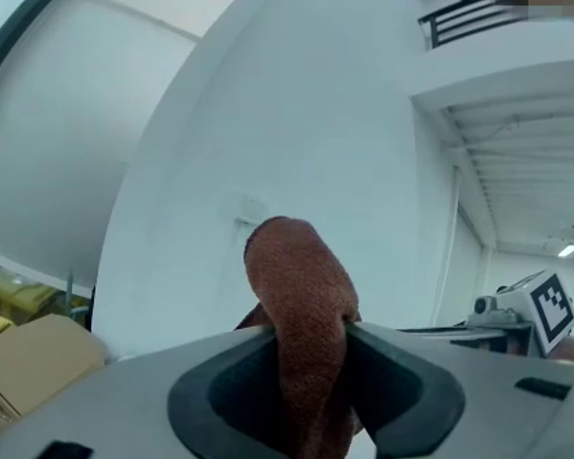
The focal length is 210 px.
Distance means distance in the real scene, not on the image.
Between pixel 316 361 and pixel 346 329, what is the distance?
20mm

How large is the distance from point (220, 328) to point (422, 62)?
203.3 cm

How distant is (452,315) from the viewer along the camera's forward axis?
8.713ft

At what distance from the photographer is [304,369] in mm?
84

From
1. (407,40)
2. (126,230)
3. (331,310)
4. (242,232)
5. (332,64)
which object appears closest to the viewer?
(331,310)

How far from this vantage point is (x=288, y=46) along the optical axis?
67.4cm

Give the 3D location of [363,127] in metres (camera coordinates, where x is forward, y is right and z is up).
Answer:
(0.920, 0.368, 0.503)

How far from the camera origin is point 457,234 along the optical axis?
239.5 centimetres

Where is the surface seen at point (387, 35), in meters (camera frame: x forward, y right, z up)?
(1.018, 0.670, 1.362)

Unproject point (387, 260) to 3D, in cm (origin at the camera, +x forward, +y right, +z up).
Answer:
(109.6, 56.9, -18.1)

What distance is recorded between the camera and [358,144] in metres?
0.910

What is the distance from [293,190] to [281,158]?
122mm

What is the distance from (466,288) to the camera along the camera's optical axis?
300.1 cm

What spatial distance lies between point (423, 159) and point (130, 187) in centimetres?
168.4

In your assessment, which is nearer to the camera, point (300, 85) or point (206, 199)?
point (206, 199)

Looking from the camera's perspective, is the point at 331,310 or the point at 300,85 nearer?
the point at 331,310

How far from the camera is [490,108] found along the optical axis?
109.1cm

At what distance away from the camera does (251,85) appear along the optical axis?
62.2cm

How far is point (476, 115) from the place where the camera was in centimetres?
124.4

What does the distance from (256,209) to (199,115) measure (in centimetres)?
33.4

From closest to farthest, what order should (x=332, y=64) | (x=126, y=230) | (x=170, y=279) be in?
1. (x=126, y=230)
2. (x=170, y=279)
3. (x=332, y=64)

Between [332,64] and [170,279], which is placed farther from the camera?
[332,64]

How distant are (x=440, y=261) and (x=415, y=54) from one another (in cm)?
186.6
